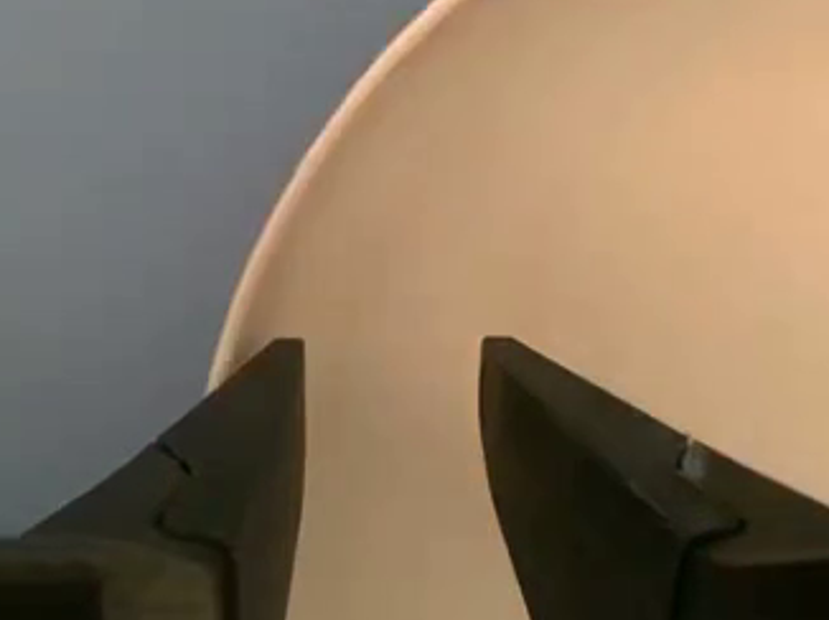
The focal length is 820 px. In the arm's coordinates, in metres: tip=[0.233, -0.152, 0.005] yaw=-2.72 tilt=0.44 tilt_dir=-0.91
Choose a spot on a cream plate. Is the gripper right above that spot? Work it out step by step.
Cream plate: pixel (713, 148)
Where the gripper would land: (389, 356)
Offset right in the image ≈ 0.048 m
Offset up in the image ≈ 0.031 m
Image right, in the arm's axes = (cos(yaw), sin(yaw)) = (cos(-2.72), sin(-2.72)) = (-0.912, -0.409)
Image up, in the arm's axes = (-sin(yaw), cos(yaw)) = (0.409, -0.912)
Move = offset right * image right + offset up * image up = 0.048 * (-0.912, -0.409) + 0.031 * (0.409, -0.912) = (-0.031, -0.048) m
Goal = tip + move = (0.233, -0.152) + (-0.031, -0.048) = (0.202, -0.200) m
Distance to move = sqrt((-0.031)^2 + (-0.048)^2) = 0.057 m
Lined up (within 0.02 m)? 0.057 >= 0.02, so no
